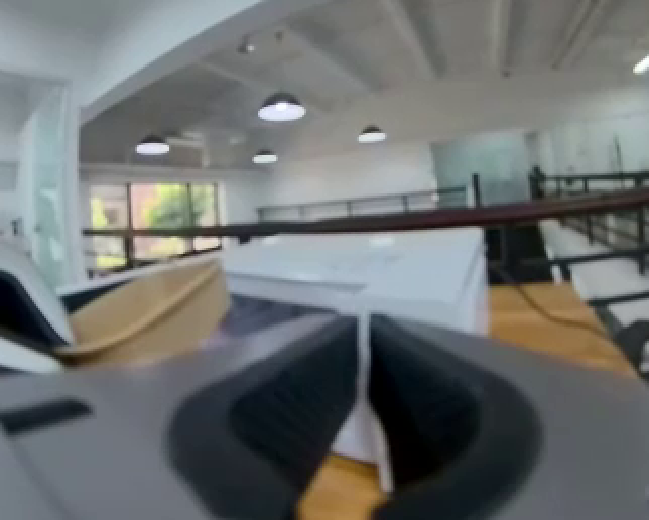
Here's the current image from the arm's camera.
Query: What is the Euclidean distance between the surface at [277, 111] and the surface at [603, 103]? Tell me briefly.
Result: About 19.0 feet.
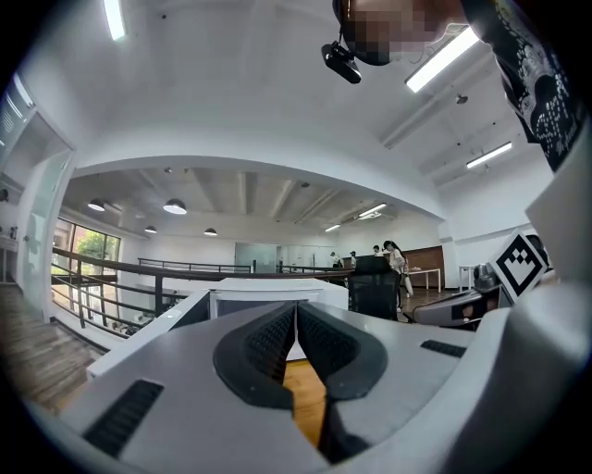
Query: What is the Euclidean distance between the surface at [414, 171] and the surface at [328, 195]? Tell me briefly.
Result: About 8.7 feet.
